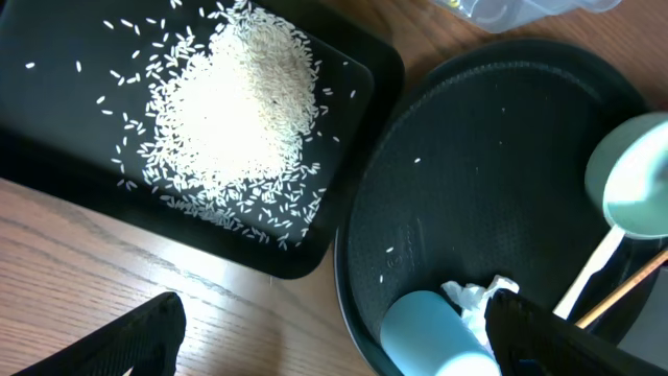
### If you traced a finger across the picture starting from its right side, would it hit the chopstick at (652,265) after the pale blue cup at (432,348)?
no

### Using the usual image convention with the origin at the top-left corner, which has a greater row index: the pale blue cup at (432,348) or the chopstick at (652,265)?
the pale blue cup

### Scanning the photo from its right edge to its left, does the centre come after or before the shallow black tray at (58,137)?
before

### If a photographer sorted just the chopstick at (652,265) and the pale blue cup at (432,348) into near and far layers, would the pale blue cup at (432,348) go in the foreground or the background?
the foreground

